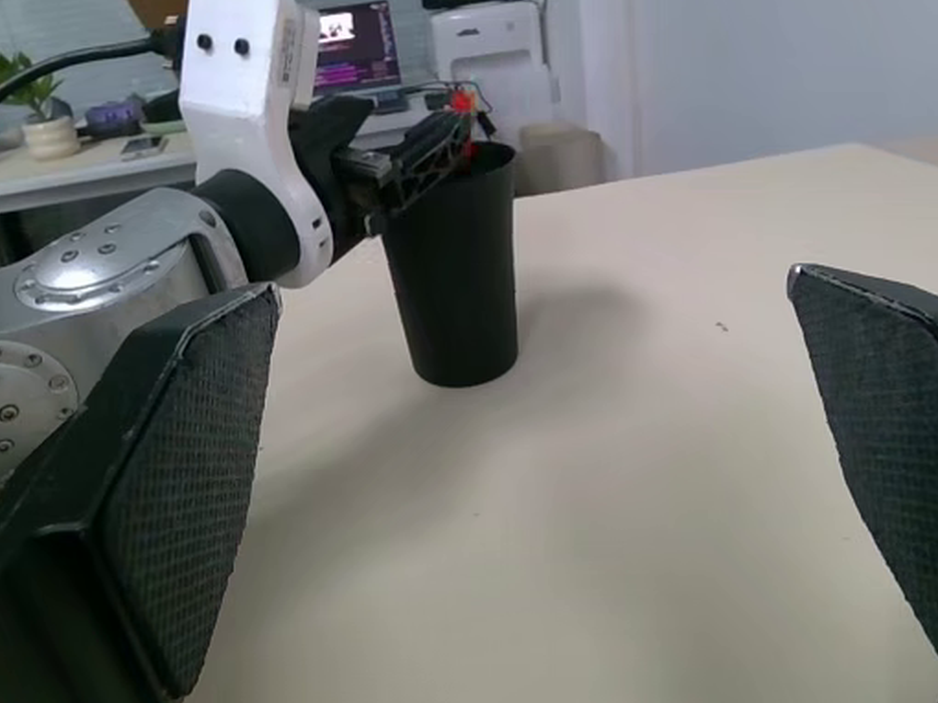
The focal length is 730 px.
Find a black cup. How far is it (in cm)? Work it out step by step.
Pixel: (447, 249)
Edge pixels: (391, 267), (514, 265)
Span in the image = sqrt((514 - 391)^2 + (267 - 265)^2) = 123 px
Real span: about 6.0 cm
Distance = focal length * real span / span in the image = 730 * 6.0 / 123 = 35.6 cm
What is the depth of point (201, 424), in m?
0.074
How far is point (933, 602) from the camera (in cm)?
7.1
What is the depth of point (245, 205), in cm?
25.6
